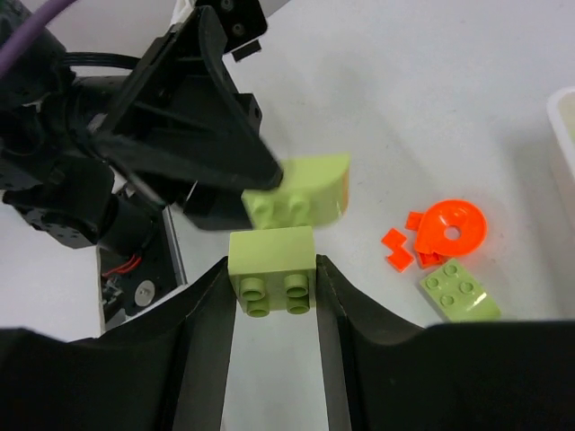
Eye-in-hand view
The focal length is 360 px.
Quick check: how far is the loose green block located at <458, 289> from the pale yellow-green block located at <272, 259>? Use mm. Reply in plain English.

The distance from the loose green block located at <458, 289> to the pale yellow-green block located at <272, 259> is 179 mm.

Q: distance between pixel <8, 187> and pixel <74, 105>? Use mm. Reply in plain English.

The estimated distance from pixel <74, 105> to pixel <8, 187> is 108 mm.

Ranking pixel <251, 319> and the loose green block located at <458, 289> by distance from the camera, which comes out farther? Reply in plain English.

As for pixel <251, 319> and the loose green block located at <458, 289>, the farther away is pixel <251, 319>.

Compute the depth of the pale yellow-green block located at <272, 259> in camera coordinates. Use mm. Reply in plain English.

Looking through the camera, the pale yellow-green block located at <272, 259> is about 129 mm away.

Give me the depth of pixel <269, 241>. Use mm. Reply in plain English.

Looking through the camera, pixel <269, 241> is about 134 mm away.

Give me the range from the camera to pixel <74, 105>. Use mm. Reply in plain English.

Judging by eye, pixel <74, 105> is 212 mm from the camera.

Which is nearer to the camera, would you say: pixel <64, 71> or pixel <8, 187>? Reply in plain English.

Of pixel <64, 71> and pixel <8, 187>, the lower depth value goes to pixel <64, 71>.

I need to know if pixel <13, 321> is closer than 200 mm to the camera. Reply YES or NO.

NO

